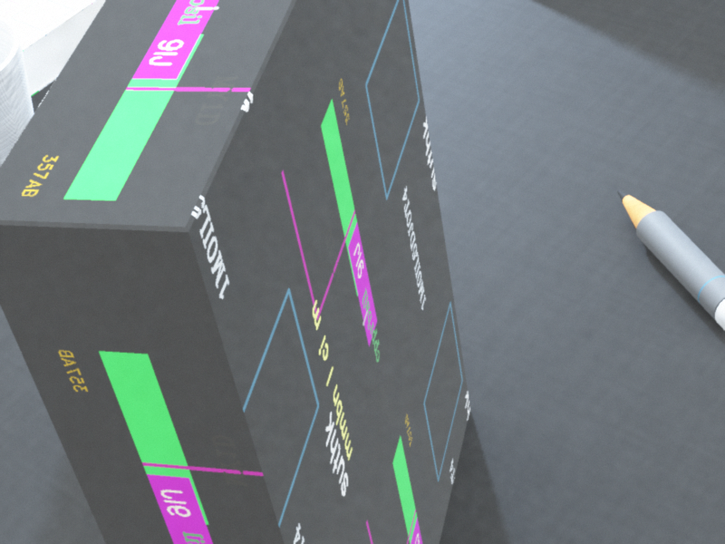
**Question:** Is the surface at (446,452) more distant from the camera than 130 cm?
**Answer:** no

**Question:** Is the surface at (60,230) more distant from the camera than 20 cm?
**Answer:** yes

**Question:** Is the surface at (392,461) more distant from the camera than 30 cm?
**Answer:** yes

